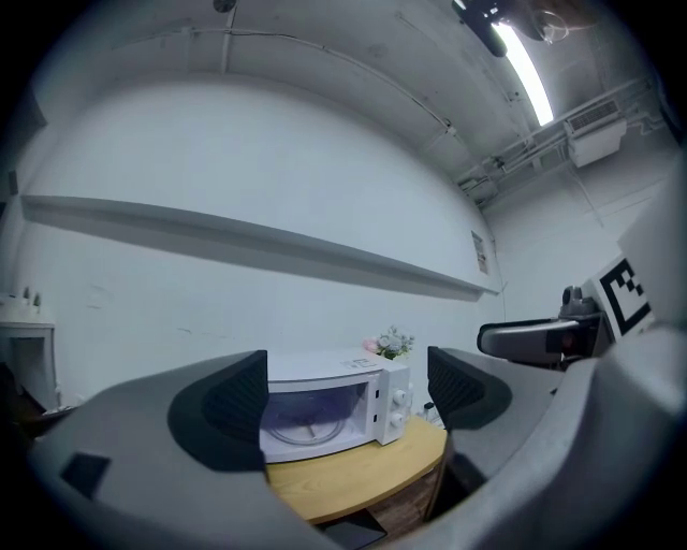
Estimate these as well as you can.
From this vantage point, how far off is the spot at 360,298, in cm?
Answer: 98.5 centimetres
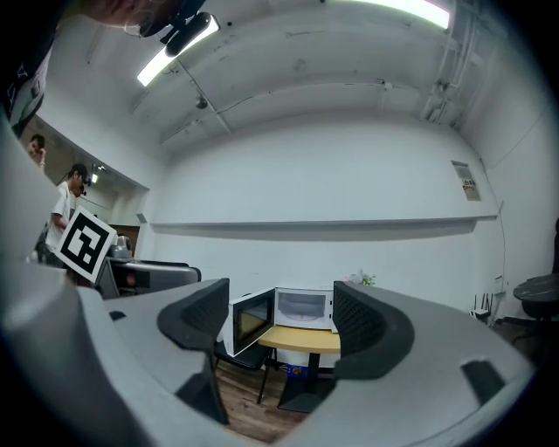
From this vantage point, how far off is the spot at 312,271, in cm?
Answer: 114.8 centimetres
